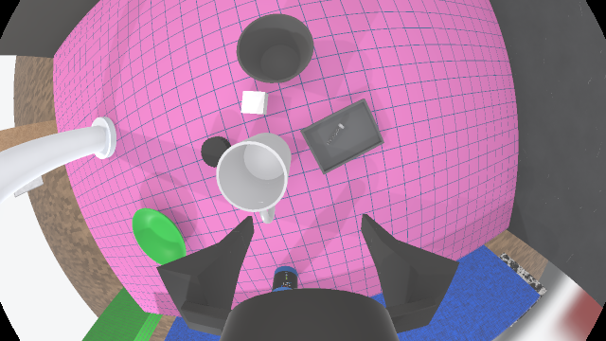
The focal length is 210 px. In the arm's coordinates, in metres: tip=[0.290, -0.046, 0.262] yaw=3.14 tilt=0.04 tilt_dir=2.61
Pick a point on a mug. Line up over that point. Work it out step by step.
Mug: pixel (255, 173)
Spot straight below the gripper: (302, 168)
Gap right in the image ~ -0.075 m
Gap up in the image ~ -0.005 m
Image right, in the arm's axes = (cos(yaw), sin(yaw)) = (cos(3.14), sin(3.14)) = (-1.000, 0.002)
Image up, in the arm's axes = (-sin(yaw), cos(yaw)) = (-0.002, -1.000)
Move = gap right * image right + gap up * image up = -0.075 * (-1.000, 0.002) + (-0.005) * (-0.002, -1.000) = (0.075, 0.005) m
Target = tip + move = (0.290, -0.046) + (0.075, 0.005) = (0.365, -0.041) m
Distance to move = sqrt(0.075**2 + 0.005**2) = 0.075 m
Lined up before moving (within 0.02 m)? 0.075 >= 0.02, so no
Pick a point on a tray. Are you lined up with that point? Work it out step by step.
Tray: pixel (346, 140)
Spot straight below the gripper: (302, 168)
Gap right in the image ~ 0.070 m
Gap up in the image ~ 0.043 m
Image right, in the arm's axes = (cos(yaw), sin(yaw)) = (cos(3.14), sin(3.14)) = (-1.000, 0.002)
Image up, in the arm's axes = (-sin(yaw), cos(yaw)) = (-0.002, -1.000)
Move = gap right * image right + gap up * image up = 0.070 * (-1.000, 0.002) + 0.043 * (-0.002, -1.000) = (-0.070, -0.043) m
Target = tip + move = (0.290, -0.046) + (-0.070, -0.043) = (0.220, -0.089) m
Distance to move = sqrt((-0.070)**2 + (-0.043)**2) = 0.082 m
Lined up (within 0.02 m)? 0.082 >= 0.02, so no
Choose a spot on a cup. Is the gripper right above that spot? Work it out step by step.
Cup: pixel (275, 48)
Spot straight below the gripper: (302, 168)
Gap right in the image ~ -0.037 m
Gap up in the image ~ 0.188 m
Image right, in the arm's axes = (cos(yaw), sin(yaw)) = (cos(3.14), sin(3.14)) = (-1.000, 0.002)
Image up, in the arm's axes = (-sin(yaw), cos(yaw)) = (-0.002, -1.000)
Move = gap right * image right + gap up * image up = -0.037 * (-1.000, 0.002) + 0.188 * (-0.002, -1.000) = (0.037, -0.188) m
Target = tip + move = (0.290, -0.046) + (0.037, -0.188) = (0.327, -0.234) m
Distance to move = sqrt(0.037**2 + (-0.188)**2) = 0.192 m
Lined up (within 0.02 m)? 0.192 >= 0.02, so no
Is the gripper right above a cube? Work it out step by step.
Cube: pixel (255, 102)
Spot straight below the gripper: (302, 168)
Gap right in the image ~ -0.063 m
Gap up in the image ~ 0.103 m
Image right, in the arm's axes = (cos(yaw), sin(yaw)) = (cos(3.14), sin(3.14)) = (-1.000, 0.002)
Image up, in the arm's axes = (-sin(yaw), cos(yaw)) = (-0.002, -1.000)
Move = gap right * image right + gap up * image up = -0.063 * (-1.000, 0.002) + 0.103 * (-0.002, -1.000) = (0.063, -0.103) m
Target = tip + move = (0.290, -0.046) + (0.063, -0.103) = (0.353, -0.149) m
Distance to move = sqrt(0.063**2 + (-0.103)**2) = 0.121 m
Lined up (within 0.02 m)? 0.121 >= 0.02, so no
